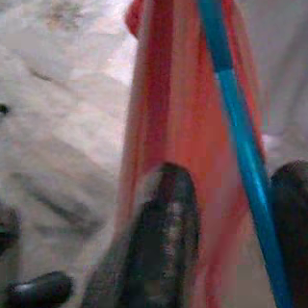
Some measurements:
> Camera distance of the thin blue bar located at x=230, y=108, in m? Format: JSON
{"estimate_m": 0.108}
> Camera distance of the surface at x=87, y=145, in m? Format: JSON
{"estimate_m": 0.992}
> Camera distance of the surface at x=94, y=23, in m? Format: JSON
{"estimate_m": 1.306}
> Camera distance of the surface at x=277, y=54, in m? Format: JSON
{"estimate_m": 0.774}
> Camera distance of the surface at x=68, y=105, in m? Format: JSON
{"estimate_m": 1.069}
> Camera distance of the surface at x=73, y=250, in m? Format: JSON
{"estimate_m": 0.825}
